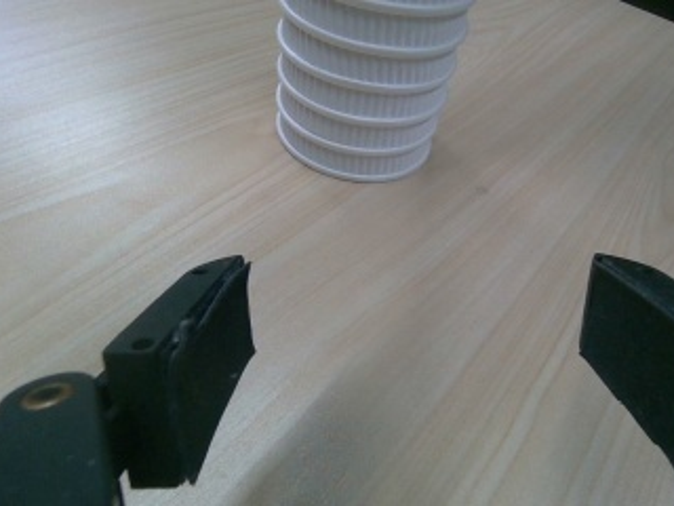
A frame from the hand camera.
- Point column 371, row 157 is it farther from camera than point column 567, row 329? Return a boolean.
- True
- Compared with point column 441, row 300, is point column 521, row 220 closer to the camera? Return a boolean.
- False
- Of point column 439, row 216 and point column 641, row 87, is the latter farther from the camera? Return a boolean.
- True
- Depth of point column 222, row 222 from the viewer in metres? Tell me briefly.
- Looks like 0.187 m.
